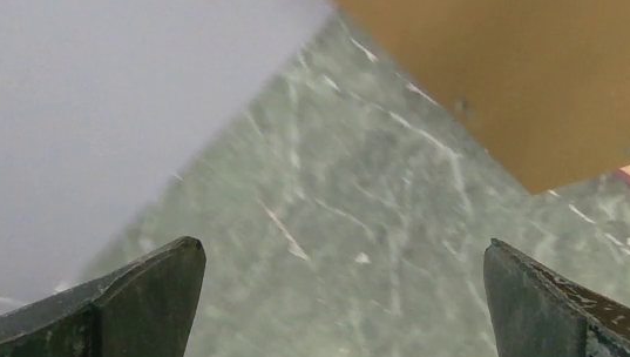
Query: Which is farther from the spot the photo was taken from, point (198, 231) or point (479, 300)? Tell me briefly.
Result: Point (198, 231), it's more distant.
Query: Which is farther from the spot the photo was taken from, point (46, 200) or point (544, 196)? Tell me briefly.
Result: Point (46, 200), it's more distant.
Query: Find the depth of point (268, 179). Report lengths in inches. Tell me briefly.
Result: Roughly 24.5 in.
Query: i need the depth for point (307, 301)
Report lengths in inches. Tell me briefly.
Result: Approximately 21.4 in.
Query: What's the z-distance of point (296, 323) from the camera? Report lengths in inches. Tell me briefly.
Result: Close to 21.3 in.
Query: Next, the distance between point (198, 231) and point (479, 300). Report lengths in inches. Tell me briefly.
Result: My estimate is 13.6 in.
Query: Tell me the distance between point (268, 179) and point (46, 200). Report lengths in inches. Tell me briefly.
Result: Roughly 9.9 in in a straight line.
